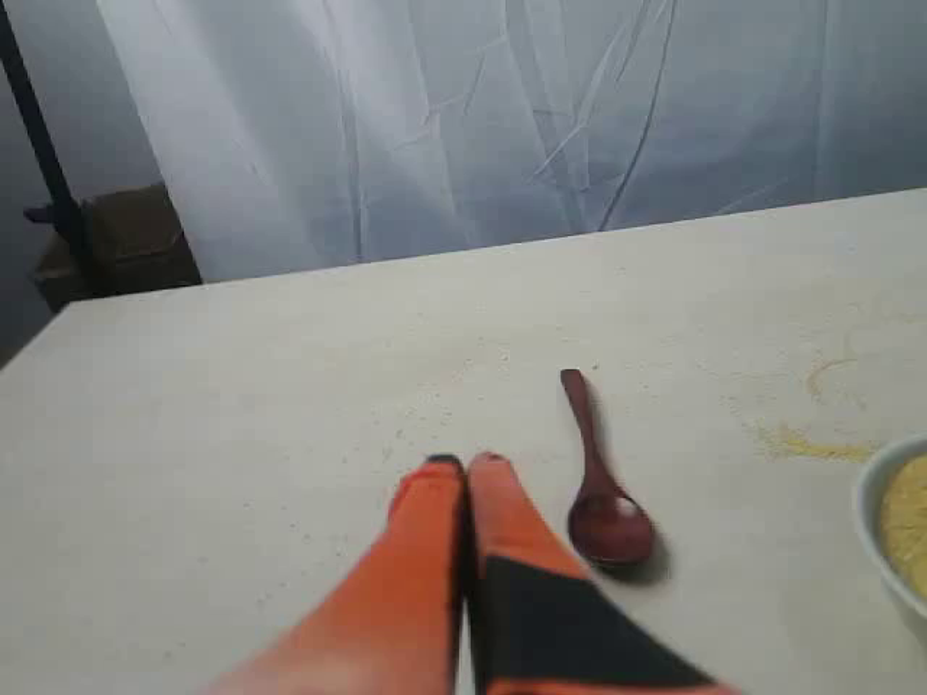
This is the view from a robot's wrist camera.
Check whether the spoon near (600, 479) sits less than 47 cm away from the jaw tips. Answer yes or no.
yes

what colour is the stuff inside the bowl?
it's yellow.

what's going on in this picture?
a gripper with orange and black fingers is reaching over a pale tabletop with a dark reddish-brown spoon and part of a bowl of yellowish stuff on it, with a pale plastic-looking sheet hanging behind.

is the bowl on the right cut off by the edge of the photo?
yes, it is

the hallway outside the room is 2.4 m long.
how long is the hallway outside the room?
it's 2.4 m long.

